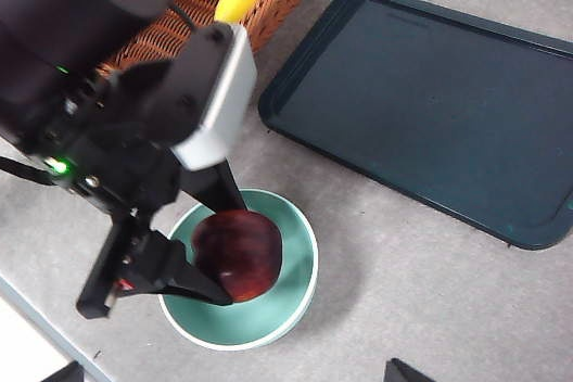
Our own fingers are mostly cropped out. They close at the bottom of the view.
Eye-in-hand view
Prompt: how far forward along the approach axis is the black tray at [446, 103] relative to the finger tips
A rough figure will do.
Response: About 12 inches along the axis.

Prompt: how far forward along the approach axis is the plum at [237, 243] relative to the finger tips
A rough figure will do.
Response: About 7 inches along the axis.

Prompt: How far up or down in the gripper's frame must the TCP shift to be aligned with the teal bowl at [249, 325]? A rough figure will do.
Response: Go 4 inches down.

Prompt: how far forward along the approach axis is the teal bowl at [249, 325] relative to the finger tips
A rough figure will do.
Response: About 8 inches along the axis.

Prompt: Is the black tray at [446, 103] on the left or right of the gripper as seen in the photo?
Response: Right for the black tray at [446, 103].

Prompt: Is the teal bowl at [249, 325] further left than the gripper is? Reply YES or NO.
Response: NO

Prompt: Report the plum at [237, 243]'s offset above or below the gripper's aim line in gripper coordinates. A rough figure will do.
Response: Move 1 inch down.

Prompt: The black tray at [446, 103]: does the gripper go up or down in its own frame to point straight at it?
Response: You'd move up.

